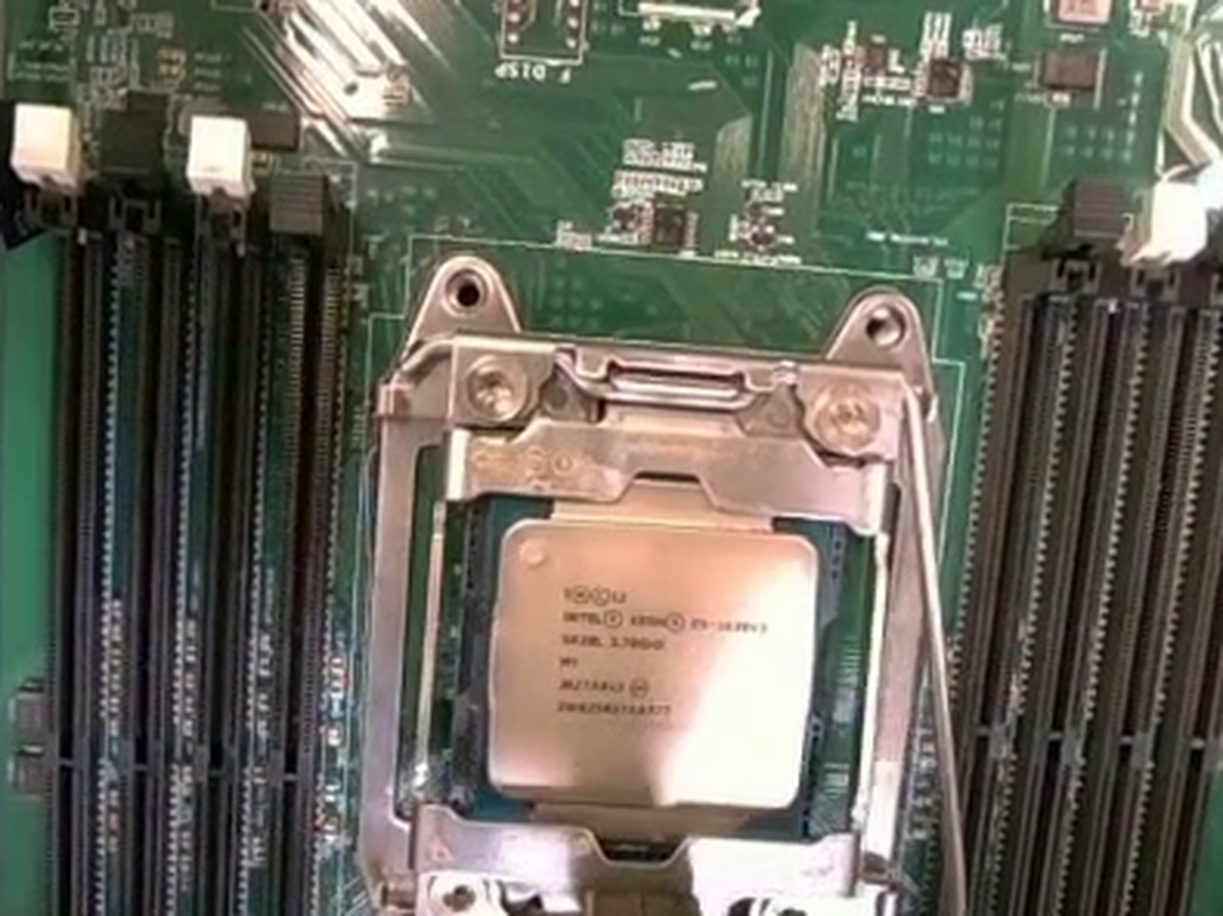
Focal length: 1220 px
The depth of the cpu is 6 inches.
